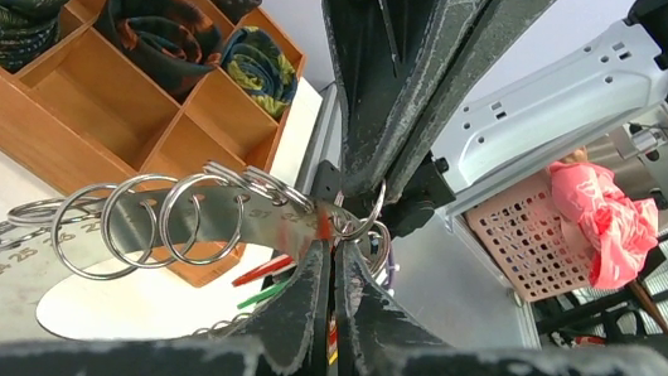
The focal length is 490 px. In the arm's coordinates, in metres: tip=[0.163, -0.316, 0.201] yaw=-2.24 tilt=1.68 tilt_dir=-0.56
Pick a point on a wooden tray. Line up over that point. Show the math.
Wooden tray: pixel (34, 112)
Spot straight below the gripper: (332, 248)
Offset right in the picture ≈ -0.089 m
Offset up in the picture ≈ 0.134 m
Picture right, in the arm's axes = (cos(yaw), sin(yaw)) = (cos(-2.24), sin(-2.24)) = (-0.620, -0.784)
Picture up, in the arm's axes = (-sin(yaw), cos(yaw)) = (0.784, -0.620)
Move = offset right · picture right + offset up · picture up = -0.089 · (-0.620, -0.784) + 0.134 · (0.784, -0.620) = (0.160, -0.013) m
New position = tip + move = (0.163, -0.316) + (0.160, -0.013) = (0.323, -0.329) m
Length of the move = √(0.160² + (-0.013)²) = 0.161 m
Lined up before moving (within 0.02 m)? 0.161 ≥ 0.02, so no
